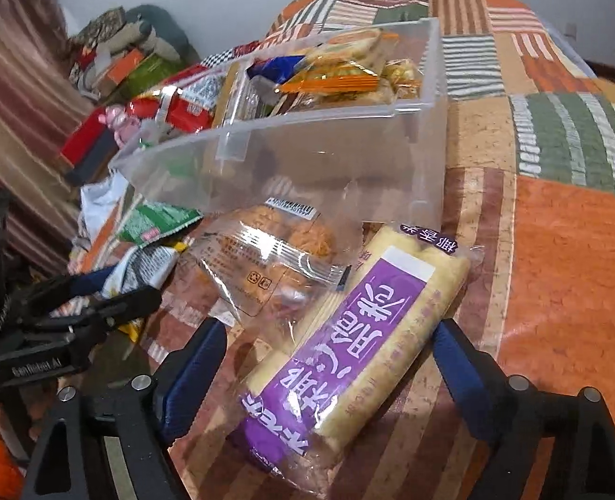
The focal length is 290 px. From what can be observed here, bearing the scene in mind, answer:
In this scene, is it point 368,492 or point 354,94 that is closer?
point 368,492

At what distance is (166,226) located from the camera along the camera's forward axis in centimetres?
19.9

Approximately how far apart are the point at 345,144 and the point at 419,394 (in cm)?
10.2

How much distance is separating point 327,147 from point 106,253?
0.271 m

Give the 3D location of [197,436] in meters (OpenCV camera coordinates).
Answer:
(-0.051, 0.084, 0.106)

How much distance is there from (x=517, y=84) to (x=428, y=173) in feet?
0.720

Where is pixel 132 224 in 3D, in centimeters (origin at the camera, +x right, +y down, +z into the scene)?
(-14.0, -2.0, 20.2)

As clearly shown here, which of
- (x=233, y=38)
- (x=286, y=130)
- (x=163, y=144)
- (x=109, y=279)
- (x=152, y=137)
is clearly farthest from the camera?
(x=233, y=38)

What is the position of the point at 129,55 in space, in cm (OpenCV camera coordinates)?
(-99.8, -104.7, 109.6)

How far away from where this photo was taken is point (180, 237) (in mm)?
206

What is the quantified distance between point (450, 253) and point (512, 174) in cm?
8.2

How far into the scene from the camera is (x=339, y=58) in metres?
0.124

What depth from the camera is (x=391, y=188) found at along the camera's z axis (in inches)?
4.92

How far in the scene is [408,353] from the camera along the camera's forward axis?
9.0 cm

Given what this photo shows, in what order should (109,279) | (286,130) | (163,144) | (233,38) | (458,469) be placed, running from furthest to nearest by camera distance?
(233,38) → (109,279) → (163,144) → (286,130) → (458,469)

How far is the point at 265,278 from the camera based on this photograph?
119mm

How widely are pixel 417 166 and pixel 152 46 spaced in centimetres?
179.0

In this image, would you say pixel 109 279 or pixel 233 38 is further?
pixel 233 38

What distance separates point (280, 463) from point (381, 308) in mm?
68

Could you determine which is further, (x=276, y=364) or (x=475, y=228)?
(x=475, y=228)

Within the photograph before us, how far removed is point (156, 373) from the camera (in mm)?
75

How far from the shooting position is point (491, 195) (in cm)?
13.7

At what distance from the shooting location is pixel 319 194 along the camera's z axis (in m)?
0.150
